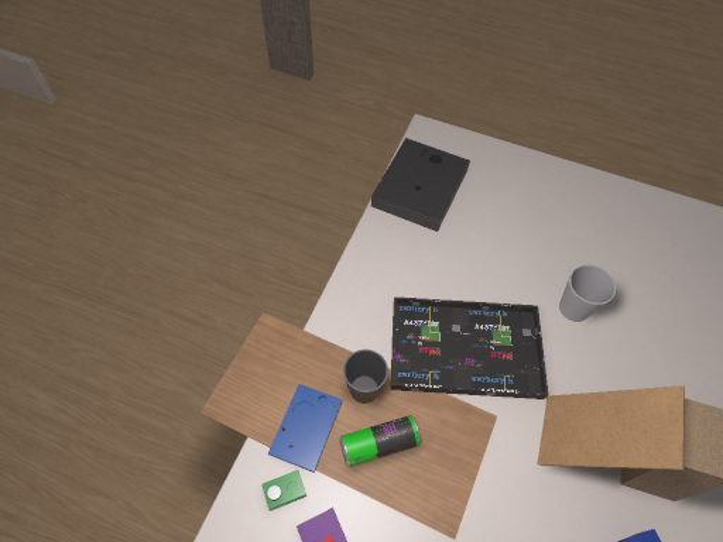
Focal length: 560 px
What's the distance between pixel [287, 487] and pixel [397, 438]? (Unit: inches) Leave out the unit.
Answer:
7.9
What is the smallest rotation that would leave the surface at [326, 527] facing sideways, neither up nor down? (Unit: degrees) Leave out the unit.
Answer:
90
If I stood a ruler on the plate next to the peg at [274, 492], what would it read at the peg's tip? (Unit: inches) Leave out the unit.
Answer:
0.5
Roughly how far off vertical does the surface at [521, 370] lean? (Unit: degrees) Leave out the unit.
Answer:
90
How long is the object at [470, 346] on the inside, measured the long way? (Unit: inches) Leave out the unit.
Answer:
10.8
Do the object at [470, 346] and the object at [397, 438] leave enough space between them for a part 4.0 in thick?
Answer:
no
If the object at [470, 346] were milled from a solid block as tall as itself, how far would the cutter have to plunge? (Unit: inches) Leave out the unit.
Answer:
0.9
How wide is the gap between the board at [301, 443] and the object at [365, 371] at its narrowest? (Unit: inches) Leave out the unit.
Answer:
0.7
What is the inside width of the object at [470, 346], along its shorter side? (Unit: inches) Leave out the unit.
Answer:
6.8
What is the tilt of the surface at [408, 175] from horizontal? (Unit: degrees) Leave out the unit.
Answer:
0
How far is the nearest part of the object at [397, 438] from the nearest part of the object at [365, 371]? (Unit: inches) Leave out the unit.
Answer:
1.8
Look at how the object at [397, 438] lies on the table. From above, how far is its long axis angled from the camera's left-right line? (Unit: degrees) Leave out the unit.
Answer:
17
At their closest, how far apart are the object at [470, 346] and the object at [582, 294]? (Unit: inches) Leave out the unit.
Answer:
1.9
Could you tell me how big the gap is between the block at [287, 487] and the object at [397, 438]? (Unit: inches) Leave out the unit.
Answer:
3.1
